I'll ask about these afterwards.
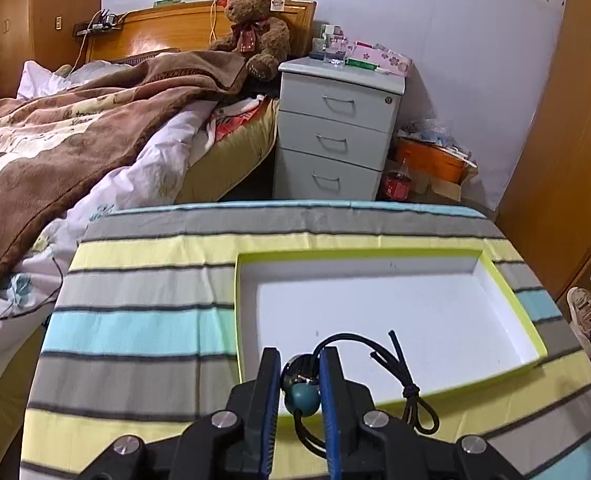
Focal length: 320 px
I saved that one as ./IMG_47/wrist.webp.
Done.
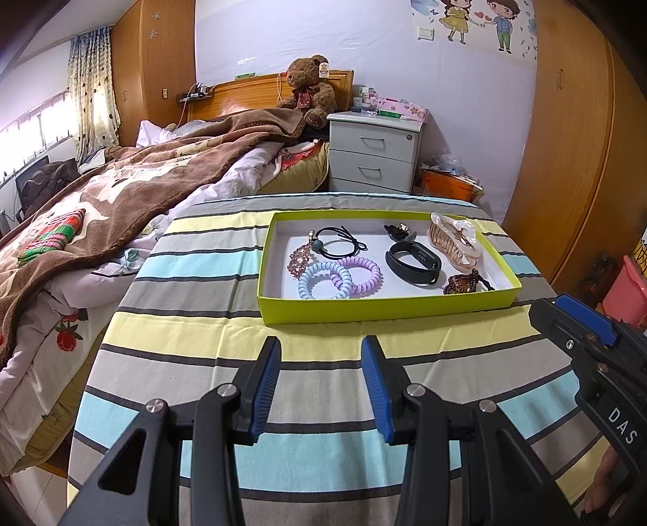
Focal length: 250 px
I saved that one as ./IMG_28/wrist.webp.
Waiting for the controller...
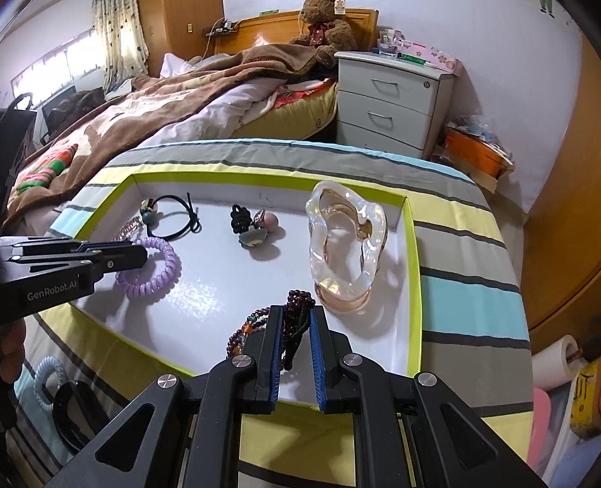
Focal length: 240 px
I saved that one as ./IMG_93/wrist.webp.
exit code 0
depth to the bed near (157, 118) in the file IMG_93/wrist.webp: 58.7 cm
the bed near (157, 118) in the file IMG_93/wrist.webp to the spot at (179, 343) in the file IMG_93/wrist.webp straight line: 74.3 cm
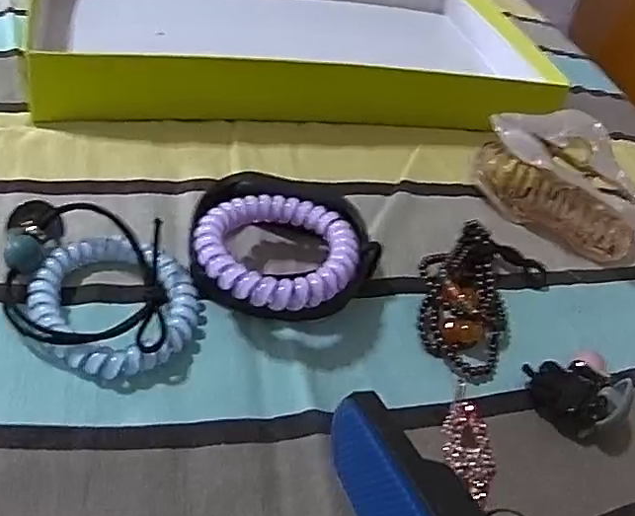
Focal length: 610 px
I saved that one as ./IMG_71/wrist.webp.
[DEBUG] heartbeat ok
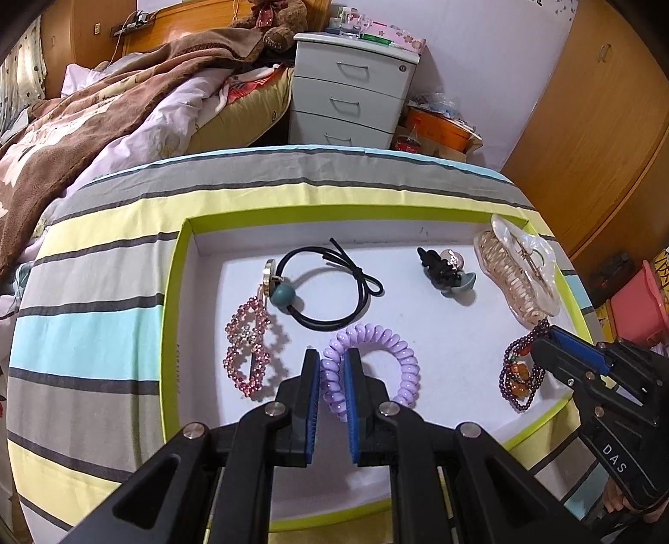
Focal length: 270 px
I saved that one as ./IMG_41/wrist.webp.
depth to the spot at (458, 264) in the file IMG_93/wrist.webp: 16.7 cm
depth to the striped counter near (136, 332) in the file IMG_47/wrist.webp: 24.0 cm
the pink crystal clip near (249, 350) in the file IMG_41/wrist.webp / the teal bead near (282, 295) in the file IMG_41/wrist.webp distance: 3.3 cm
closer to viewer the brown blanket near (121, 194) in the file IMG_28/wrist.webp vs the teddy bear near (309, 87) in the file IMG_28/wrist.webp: The brown blanket
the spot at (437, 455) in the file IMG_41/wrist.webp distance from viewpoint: 6.0 cm
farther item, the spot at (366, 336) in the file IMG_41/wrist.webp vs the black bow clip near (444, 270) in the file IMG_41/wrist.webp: The black bow clip near (444, 270) in the file IMG_41/wrist.webp
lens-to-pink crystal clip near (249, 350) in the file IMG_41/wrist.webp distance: 12.3 cm
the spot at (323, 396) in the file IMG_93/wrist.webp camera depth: 6.4 cm
